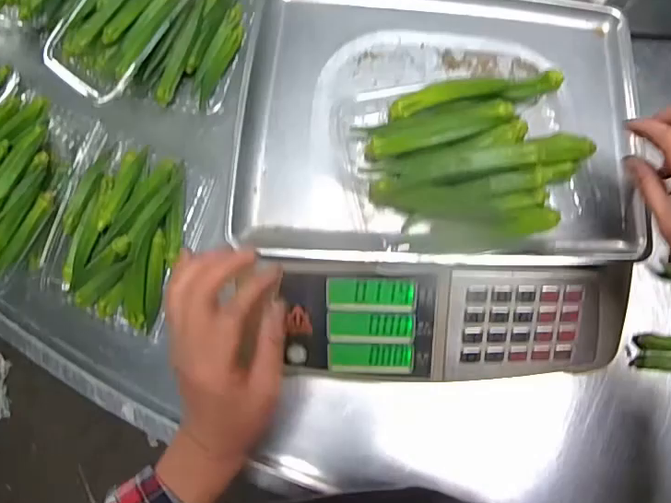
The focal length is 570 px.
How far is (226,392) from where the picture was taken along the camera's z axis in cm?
32.5

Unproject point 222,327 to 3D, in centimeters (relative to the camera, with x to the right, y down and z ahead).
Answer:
(-6.8, 4.4, 32.7)

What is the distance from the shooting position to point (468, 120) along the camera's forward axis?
1.353ft

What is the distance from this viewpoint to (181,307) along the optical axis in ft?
1.121

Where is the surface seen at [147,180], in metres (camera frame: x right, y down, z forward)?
(-0.187, -0.063, 0.533)

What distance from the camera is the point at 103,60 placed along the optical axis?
0.516m

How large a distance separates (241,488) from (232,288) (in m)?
0.227

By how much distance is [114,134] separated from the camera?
56.5 cm

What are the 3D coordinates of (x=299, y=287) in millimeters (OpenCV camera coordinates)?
(-29, 29, 456)

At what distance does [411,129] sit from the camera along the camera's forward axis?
0.417 m

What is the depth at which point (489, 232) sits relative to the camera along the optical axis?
1.346 ft

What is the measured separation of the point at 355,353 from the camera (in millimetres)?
485

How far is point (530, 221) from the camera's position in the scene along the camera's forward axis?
407 mm
